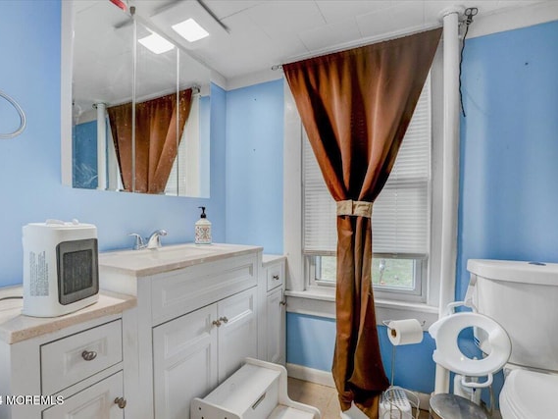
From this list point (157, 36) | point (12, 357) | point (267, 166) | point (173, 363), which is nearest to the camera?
point (12, 357)

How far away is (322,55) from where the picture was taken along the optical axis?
1807 mm

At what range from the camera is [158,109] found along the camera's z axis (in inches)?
64.6

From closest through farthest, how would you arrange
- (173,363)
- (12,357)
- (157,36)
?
1. (12,357)
2. (173,363)
3. (157,36)

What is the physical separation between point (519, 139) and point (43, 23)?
228cm

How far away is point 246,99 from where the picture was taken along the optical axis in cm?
212

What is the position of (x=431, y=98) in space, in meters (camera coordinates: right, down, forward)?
(0.89, -0.64, 1.59)

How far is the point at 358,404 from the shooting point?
154cm

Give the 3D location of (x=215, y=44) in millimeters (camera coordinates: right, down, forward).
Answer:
(-403, -1044, 1734)

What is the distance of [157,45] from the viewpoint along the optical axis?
1.61 metres

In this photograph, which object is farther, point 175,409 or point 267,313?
point 267,313

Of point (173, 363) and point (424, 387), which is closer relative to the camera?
point (173, 363)

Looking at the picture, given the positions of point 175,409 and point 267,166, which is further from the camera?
point 267,166

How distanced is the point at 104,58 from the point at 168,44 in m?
0.45

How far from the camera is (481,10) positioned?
1427 mm

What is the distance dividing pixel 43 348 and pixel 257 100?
6.11ft

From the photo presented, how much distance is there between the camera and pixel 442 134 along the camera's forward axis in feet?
5.10

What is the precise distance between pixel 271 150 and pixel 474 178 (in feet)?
4.18

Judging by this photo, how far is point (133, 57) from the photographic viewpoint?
1492 mm

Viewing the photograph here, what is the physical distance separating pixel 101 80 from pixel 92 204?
61cm

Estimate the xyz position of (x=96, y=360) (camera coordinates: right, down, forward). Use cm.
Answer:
(-56, 46, 84)

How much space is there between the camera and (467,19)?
146 cm

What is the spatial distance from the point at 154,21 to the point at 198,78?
1.35ft
